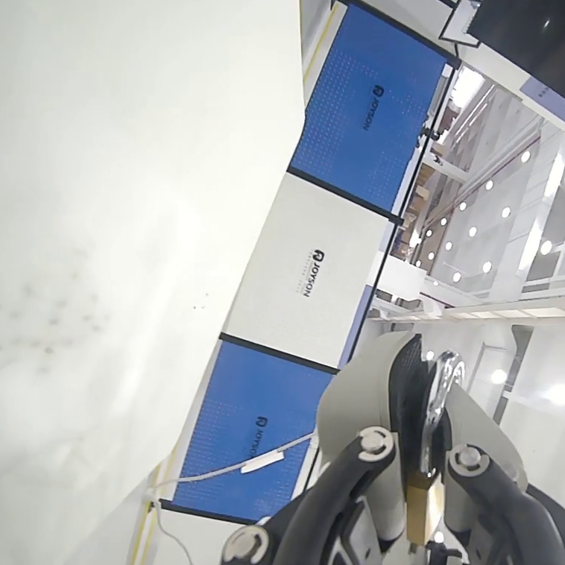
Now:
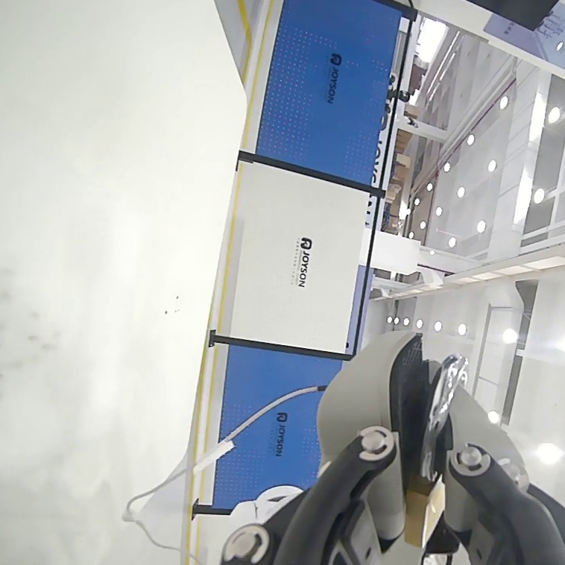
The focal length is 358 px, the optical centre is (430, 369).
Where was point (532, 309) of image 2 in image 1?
[524, 354]
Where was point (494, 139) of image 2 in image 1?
[511, 188]
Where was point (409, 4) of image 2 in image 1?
[455, 54]
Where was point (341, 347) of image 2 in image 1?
[334, 361]
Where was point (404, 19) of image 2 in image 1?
[448, 66]
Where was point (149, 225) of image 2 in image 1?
[204, 226]
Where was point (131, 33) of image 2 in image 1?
[233, 53]
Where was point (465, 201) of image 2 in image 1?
[475, 241]
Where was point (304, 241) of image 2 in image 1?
[317, 253]
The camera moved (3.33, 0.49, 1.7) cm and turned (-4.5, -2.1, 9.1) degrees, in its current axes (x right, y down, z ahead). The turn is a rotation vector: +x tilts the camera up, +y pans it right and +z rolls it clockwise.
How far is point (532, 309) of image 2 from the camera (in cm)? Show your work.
Same point in image 1: (524, 354)
Lens distortion: small
Corrected for the turn = (524, 354) rotated by (4.5, 2.1, -9.1) degrees = (533, 309)
Parallax in x = 533 - 532 = 1 px, too small to triangulate
Depth by eye ~ 560.3 cm
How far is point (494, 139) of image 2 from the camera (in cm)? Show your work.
Same point in image 1: (511, 188)
Lens distortion: small
Corrected for the turn = (511, 188) rotated by (4.5, 2.1, -9.1) degrees = (495, 137)
Parallax in y = 137 - 139 = -2 px, too small to triangulate
Depth by eye ~ 609.2 cm
